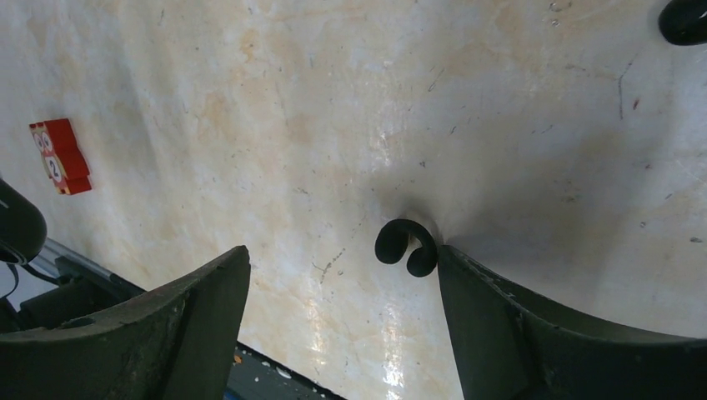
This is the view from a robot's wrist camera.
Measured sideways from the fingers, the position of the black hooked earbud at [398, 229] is 2.3 cm to the right.
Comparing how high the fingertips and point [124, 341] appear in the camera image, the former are higher.
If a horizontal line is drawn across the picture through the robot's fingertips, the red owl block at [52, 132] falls above it.
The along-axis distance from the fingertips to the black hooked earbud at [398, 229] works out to 1.1 cm.
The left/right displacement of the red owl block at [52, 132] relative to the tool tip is 26.8 cm to the left.
